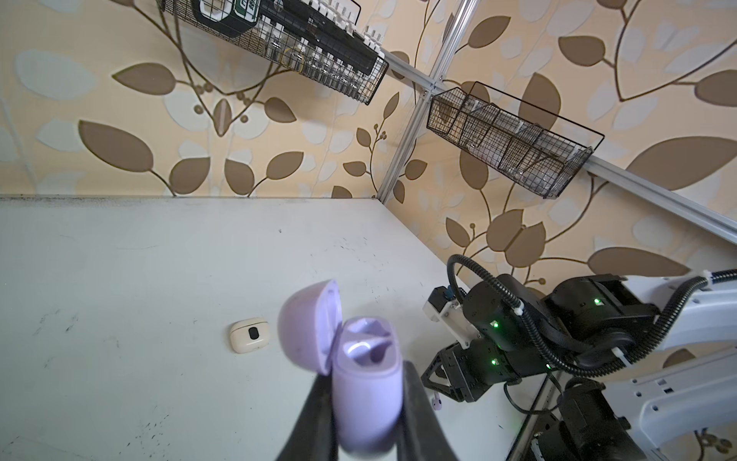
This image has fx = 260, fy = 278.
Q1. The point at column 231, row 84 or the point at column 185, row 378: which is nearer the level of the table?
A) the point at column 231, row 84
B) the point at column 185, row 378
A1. B) the point at column 185, row 378

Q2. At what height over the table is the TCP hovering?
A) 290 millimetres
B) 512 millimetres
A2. A) 290 millimetres

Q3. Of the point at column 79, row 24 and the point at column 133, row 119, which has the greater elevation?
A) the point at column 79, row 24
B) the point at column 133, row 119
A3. A) the point at column 79, row 24

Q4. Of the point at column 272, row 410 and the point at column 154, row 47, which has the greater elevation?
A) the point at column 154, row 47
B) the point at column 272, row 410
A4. A) the point at column 154, row 47

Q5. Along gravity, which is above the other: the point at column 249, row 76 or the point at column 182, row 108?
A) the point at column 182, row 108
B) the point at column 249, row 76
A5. B) the point at column 249, row 76

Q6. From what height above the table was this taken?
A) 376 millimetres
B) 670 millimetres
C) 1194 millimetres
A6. A) 376 millimetres

